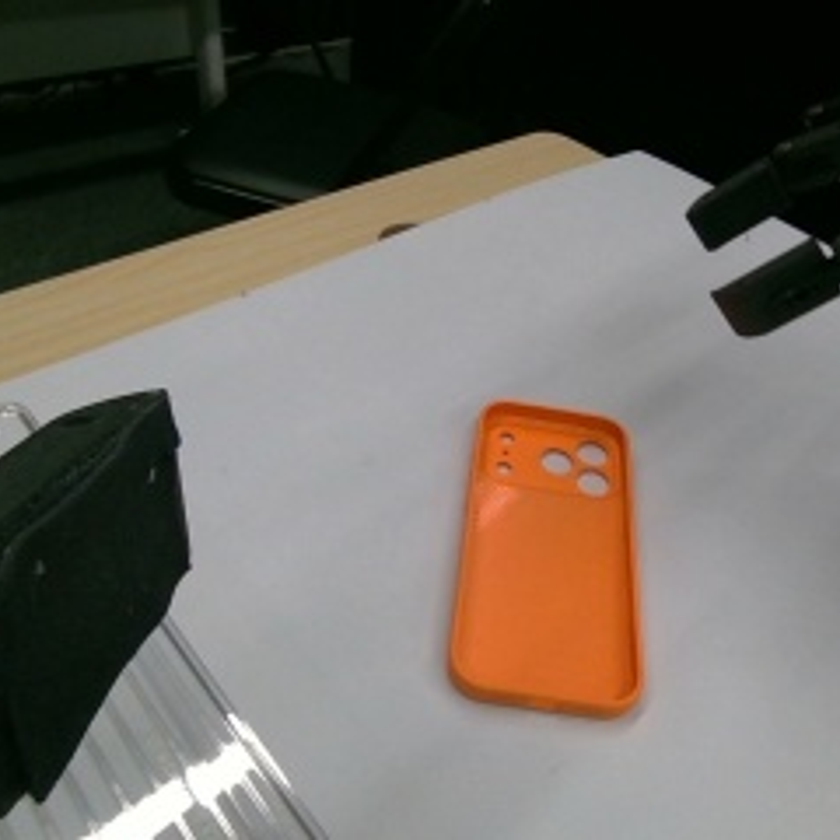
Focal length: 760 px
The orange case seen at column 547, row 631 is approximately 0.076 m in width.
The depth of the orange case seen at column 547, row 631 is 0.306 m.
